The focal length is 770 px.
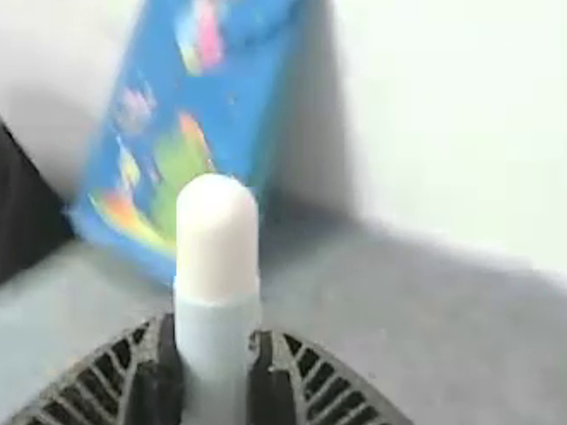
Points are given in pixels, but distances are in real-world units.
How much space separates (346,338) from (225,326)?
0.45m

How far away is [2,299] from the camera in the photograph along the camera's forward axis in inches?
28.04

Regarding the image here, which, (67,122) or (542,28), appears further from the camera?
(67,122)

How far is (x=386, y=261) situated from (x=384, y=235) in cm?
3.9

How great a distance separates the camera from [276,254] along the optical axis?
0.67m

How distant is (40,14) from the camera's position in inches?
33.06

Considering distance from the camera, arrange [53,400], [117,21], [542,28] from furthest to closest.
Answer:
1. [117,21]
2. [542,28]
3. [53,400]

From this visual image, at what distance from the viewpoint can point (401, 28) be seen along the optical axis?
56.4cm

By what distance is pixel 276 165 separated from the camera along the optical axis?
73.8 centimetres

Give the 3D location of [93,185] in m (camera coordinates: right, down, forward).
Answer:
(-0.182, -0.025, 0.737)

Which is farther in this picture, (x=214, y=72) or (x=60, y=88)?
(x=60, y=88)

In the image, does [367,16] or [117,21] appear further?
[117,21]

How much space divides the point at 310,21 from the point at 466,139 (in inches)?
6.17

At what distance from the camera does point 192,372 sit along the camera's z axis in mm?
122

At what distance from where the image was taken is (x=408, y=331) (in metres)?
0.55

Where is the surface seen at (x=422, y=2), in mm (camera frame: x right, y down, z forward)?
(97, -147, 542)

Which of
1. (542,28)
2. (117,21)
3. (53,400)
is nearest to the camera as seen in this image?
(53,400)

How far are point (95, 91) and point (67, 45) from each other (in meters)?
0.06

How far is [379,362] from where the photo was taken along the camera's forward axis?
527mm

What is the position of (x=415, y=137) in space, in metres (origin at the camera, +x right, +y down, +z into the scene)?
(0.103, -0.058, 0.607)

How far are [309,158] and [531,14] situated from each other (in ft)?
0.85

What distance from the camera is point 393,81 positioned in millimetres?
593
